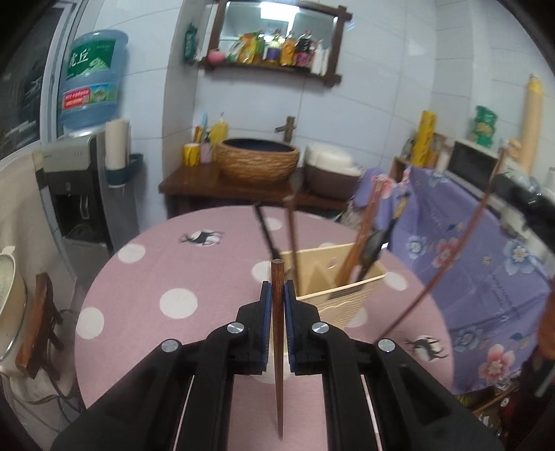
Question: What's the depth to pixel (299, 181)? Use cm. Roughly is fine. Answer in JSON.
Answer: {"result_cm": 95}

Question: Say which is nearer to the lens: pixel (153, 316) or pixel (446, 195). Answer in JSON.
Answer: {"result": "pixel (153, 316)"}

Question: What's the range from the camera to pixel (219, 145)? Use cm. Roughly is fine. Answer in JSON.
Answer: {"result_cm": 81}

